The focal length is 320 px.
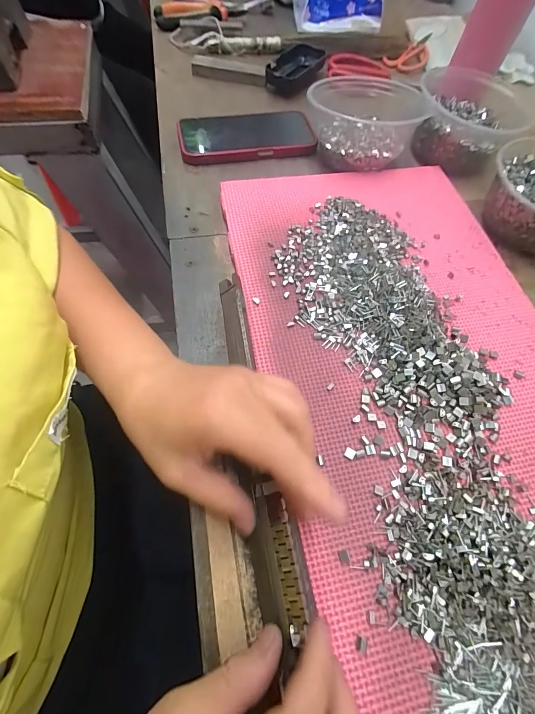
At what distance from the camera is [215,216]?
0.349 meters

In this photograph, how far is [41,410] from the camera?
0.166 meters

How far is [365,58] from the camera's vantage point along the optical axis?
0.501m

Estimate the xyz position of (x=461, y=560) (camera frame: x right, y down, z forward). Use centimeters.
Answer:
(11.7, 12.2, 19.3)

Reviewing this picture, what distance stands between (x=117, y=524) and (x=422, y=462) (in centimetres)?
36.4

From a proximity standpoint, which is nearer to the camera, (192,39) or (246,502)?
(246,502)

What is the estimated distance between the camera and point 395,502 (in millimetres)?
218

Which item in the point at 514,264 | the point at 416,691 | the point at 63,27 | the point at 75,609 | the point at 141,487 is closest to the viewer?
the point at 416,691

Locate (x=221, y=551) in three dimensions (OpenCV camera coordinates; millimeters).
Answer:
(-29, 128, 216)

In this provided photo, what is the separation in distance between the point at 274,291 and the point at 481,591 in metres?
0.252

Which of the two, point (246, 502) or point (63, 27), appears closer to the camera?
point (246, 502)

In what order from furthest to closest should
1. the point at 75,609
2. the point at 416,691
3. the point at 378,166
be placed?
the point at 378,166 → the point at 75,609 → the point at 416,691

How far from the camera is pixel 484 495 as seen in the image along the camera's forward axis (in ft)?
0.720

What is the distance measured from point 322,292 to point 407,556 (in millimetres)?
206

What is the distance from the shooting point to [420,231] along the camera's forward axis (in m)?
0.329

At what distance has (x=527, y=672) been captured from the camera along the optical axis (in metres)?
0.178

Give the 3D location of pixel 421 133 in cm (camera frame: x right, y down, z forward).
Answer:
(19.0, -27.5, 38.5)

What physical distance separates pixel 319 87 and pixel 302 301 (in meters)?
0.283

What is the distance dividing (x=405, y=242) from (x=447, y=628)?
1.000ft

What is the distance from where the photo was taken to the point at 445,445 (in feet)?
0.769

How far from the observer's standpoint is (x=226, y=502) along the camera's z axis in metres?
0.188

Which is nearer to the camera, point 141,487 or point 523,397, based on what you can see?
point 523,397

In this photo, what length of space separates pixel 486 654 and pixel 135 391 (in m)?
0.248
